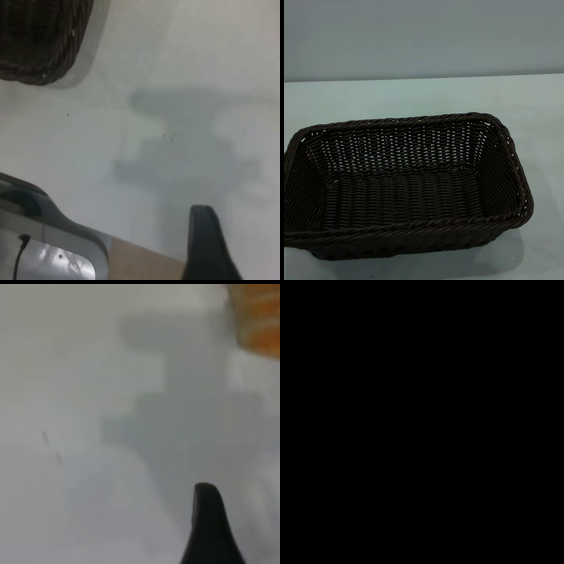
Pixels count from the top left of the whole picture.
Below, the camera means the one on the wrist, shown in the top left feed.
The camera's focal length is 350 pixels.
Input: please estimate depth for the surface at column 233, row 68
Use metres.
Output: The camera is separated from the surface at column 233, row 68 by 0.382 m.
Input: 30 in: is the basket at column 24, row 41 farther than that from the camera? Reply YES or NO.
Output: NO
